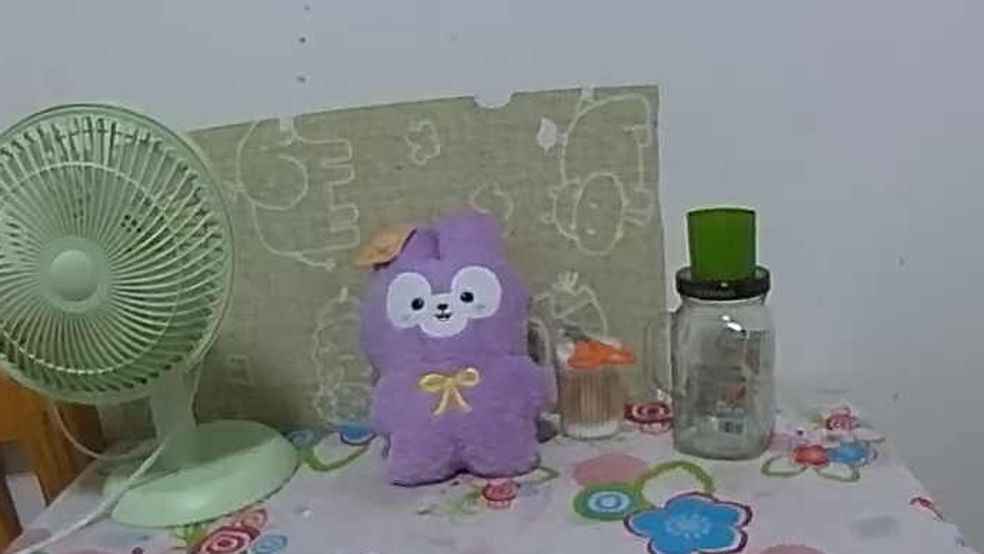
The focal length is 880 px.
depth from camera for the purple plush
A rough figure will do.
659 millimetres.

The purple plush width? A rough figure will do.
125 millimetres.

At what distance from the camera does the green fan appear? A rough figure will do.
512 millimetres.

